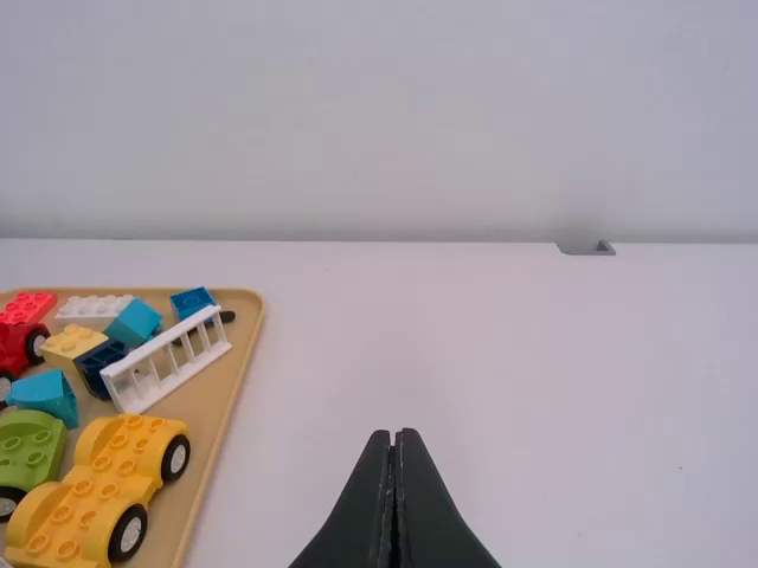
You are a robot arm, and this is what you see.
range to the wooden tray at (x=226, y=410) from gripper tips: 26.6 centimeters
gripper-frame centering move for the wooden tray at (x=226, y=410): 11.6 centimeters to the left, 15.0 centimeters down
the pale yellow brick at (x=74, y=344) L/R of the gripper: left
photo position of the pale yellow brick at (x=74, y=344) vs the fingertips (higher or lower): higher
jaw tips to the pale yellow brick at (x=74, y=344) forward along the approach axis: 23.5 centimeters
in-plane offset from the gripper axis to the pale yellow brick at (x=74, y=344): 24.9 centimeters to the left, 12.6 centimeters down
